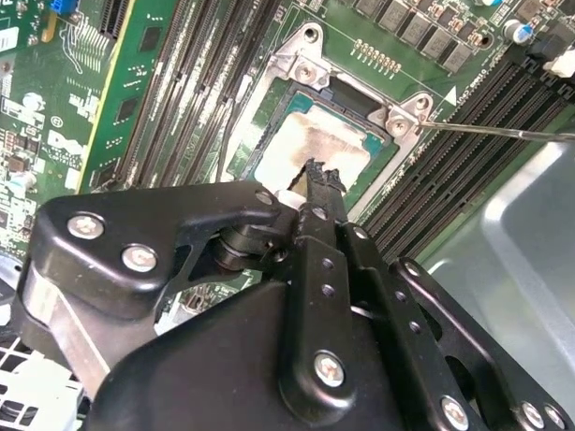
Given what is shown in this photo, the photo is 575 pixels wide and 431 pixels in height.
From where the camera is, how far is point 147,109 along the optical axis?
160 millimetres

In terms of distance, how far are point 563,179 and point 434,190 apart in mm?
54

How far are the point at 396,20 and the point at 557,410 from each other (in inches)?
5.17

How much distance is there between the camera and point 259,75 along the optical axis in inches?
6.02

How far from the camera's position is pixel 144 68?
0.461ft

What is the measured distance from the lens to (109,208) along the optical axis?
3.03 inches

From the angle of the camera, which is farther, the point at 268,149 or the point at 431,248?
the point at 431,248

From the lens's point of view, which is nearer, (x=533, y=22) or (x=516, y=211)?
(x=533, y=22)

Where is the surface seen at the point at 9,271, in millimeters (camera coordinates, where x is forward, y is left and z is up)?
(237, 178, -36)

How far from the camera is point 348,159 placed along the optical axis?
167mm

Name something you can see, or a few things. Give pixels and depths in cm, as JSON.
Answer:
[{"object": "cpu", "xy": [311, 138], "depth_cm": 16.2}]

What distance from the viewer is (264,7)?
13.8 cm

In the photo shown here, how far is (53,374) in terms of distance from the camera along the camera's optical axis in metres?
0.242

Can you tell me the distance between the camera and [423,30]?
139mm

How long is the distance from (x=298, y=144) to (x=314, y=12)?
52mm

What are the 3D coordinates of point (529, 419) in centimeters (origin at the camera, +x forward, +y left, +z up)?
(7.9, -5.2, -4.4)

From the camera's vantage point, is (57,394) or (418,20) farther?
(57,394)

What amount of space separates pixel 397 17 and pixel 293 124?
5.7 centimetres
